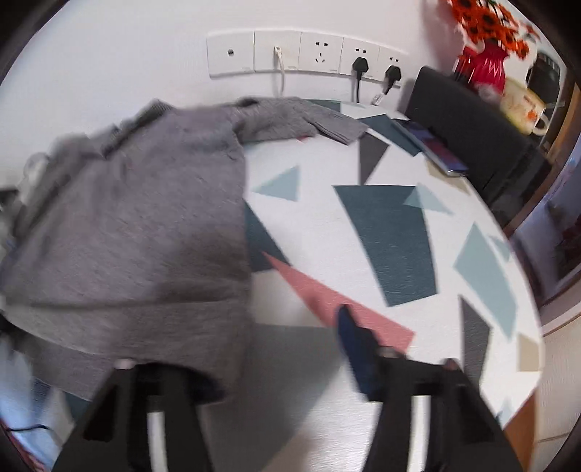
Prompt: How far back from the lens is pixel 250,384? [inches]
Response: approximately 4.6 inches

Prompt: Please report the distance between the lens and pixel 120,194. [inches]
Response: approximately 7.4 inches

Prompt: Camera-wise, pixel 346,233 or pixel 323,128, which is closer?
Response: pixel 346,233

